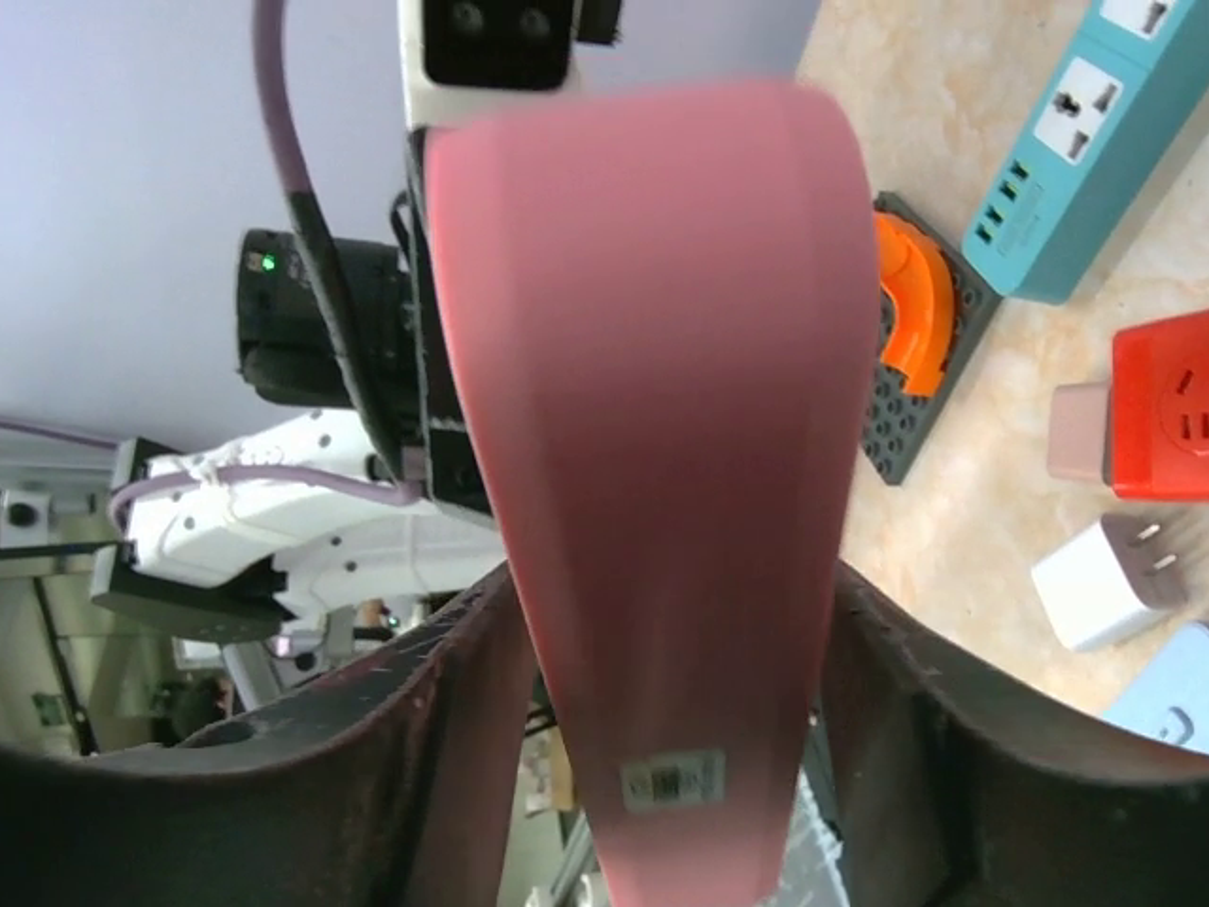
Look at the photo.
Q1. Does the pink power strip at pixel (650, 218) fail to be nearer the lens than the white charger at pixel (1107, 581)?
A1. No.

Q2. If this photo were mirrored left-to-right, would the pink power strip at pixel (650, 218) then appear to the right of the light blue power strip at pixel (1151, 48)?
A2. Yes.

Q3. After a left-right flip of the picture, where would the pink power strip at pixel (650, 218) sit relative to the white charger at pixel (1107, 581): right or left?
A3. Right.

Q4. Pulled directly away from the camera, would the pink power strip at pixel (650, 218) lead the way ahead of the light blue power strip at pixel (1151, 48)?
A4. No.

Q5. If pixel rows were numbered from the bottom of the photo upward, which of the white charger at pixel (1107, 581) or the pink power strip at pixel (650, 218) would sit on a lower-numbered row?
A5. The white charger.

